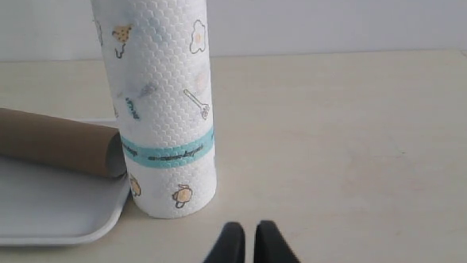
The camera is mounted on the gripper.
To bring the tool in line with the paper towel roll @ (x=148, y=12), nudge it left.
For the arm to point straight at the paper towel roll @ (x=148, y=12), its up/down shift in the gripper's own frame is 6.3 centimeters up.
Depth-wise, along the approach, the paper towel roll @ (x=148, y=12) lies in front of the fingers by 17.7 centimeters.
